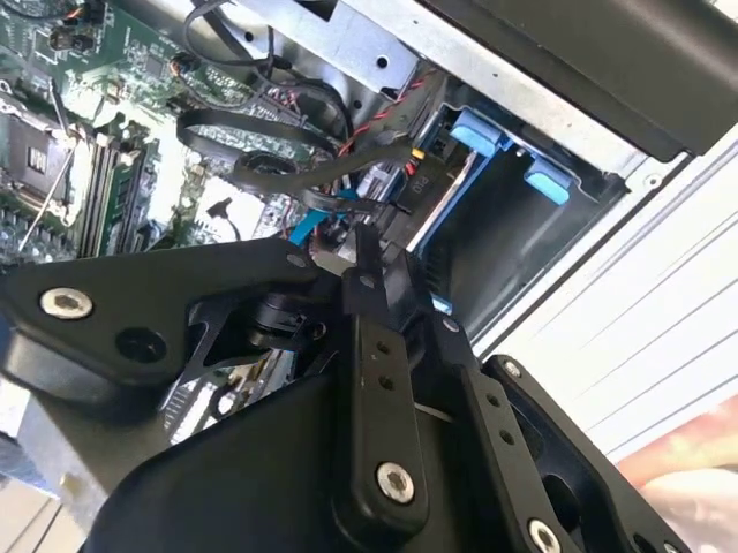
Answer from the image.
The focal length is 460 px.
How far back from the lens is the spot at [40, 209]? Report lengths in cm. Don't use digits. thirty-eight centimetres
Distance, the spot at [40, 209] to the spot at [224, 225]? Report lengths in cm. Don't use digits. seventeen centimetres
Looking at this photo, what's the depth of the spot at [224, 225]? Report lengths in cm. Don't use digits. thirty-six centimetres
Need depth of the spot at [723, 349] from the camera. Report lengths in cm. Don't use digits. thirty-six centimetres
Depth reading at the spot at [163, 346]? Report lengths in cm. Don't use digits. seven centimetres
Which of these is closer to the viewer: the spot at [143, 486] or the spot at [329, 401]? the spot at [143, 486]
